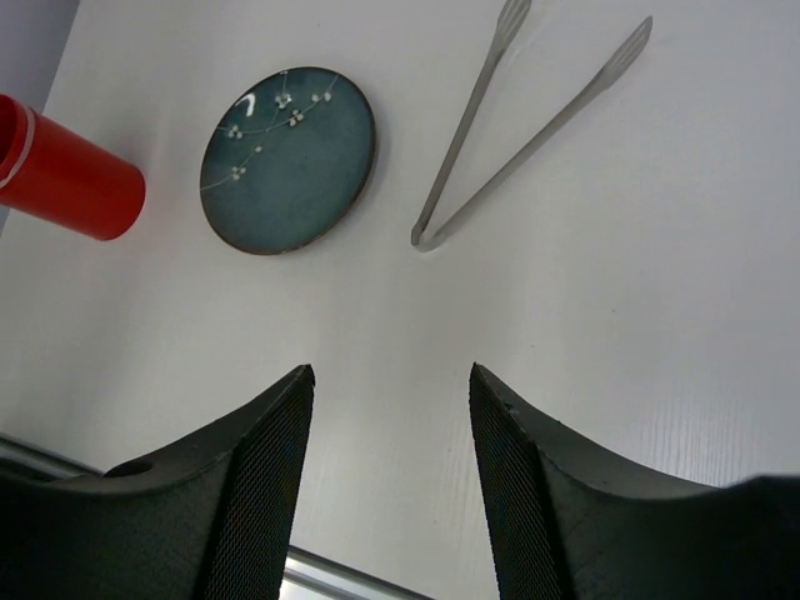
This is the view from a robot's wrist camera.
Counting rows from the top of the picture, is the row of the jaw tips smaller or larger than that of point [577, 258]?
larger

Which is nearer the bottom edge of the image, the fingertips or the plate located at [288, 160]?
the fingertips

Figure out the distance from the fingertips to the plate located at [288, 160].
43.1cm

